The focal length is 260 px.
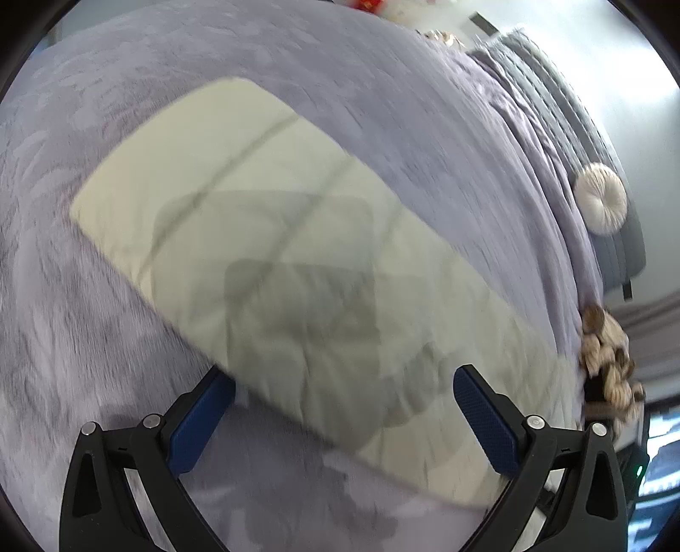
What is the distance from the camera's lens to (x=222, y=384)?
0.080m

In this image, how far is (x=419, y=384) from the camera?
0.373ft

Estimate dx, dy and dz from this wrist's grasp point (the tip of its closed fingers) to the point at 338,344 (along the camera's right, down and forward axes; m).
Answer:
(-0.001, -0.014, -0.031)

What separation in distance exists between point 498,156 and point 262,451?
487mm

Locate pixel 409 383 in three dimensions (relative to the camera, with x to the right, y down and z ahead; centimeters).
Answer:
(3.1, 4.3, 11.1)

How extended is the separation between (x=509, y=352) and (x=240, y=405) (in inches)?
6.51

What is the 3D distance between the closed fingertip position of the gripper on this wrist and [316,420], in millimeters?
43

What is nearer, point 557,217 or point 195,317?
point 195,317

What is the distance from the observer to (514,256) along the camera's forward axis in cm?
24.5

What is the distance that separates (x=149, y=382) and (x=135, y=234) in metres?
0.051

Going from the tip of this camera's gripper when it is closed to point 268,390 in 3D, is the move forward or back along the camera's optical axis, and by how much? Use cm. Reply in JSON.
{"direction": "back", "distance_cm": 4.4}

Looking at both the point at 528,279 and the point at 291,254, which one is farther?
the point at 528,279

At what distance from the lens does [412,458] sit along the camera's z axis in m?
0.108

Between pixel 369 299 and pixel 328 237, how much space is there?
30 mm

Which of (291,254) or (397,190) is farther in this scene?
(397,190)

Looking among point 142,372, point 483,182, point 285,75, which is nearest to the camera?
point 142,372

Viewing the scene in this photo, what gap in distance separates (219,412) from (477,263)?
194mm

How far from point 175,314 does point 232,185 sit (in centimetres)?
5.0

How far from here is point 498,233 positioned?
9.20 inches

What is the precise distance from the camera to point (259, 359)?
0.085 metres

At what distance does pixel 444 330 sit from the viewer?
0.126 m

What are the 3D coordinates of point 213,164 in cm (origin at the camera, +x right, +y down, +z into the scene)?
(-4.8, -4.7, 8.2)

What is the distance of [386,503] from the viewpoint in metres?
0.096

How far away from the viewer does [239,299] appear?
84mm

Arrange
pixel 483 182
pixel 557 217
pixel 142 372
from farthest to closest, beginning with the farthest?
pixel 557 217 > pixel 483 182 > pixel 142 372

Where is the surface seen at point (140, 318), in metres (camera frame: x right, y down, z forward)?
(-0.068, 0.010, 0.070)

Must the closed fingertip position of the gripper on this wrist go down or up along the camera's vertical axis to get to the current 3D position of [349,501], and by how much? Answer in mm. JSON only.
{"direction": "down", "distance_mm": 60}
